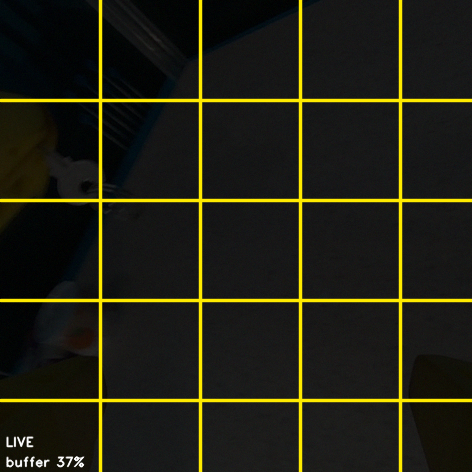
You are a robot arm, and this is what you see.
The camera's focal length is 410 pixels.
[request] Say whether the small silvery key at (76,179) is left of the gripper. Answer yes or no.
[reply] Yes
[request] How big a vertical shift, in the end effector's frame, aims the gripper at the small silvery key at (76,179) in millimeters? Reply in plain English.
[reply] Offset is 23mm up.
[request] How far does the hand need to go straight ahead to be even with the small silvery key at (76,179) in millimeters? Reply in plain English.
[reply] About 69mm.
